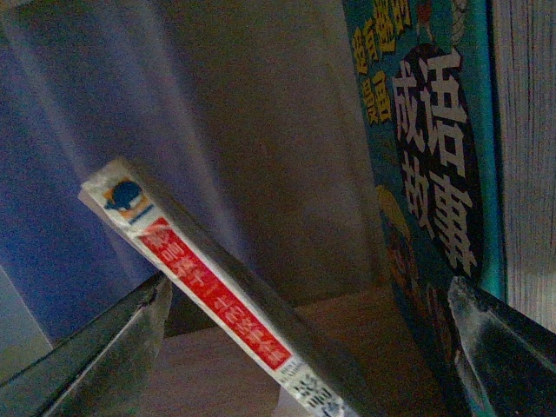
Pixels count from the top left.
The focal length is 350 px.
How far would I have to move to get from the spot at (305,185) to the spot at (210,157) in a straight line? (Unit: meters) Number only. 0.12
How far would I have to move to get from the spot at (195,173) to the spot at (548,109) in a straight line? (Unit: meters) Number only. 0.37
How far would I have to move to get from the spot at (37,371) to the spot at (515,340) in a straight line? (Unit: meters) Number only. 0.10
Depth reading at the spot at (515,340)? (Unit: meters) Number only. 0.08
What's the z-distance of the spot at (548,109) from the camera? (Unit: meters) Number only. 0.09
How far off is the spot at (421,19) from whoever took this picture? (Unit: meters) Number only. 0.12
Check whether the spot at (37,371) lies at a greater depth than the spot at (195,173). no
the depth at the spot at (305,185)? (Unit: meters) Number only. 0.43
